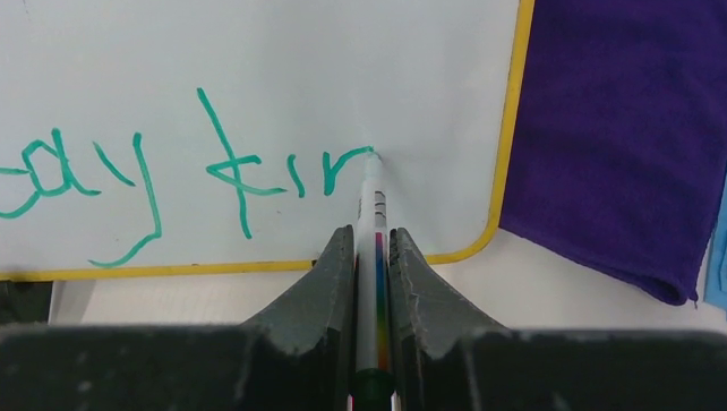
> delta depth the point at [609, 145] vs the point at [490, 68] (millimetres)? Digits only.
78
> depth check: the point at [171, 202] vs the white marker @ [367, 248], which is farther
point at [171, 202]
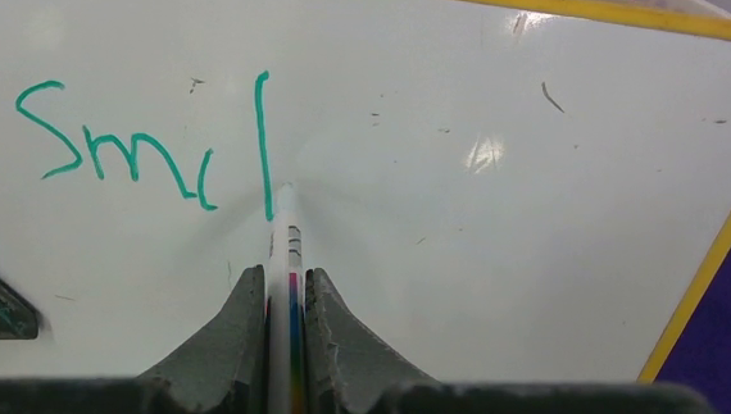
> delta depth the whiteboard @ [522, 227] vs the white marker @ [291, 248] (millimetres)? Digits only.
87
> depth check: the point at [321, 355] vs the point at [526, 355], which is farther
point at [526, 355]
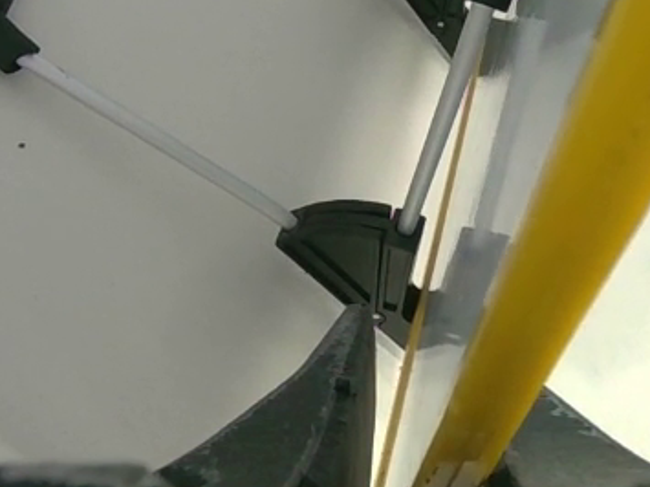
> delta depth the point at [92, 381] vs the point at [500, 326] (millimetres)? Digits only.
129
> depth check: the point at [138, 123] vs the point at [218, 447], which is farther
point at [138, 123]
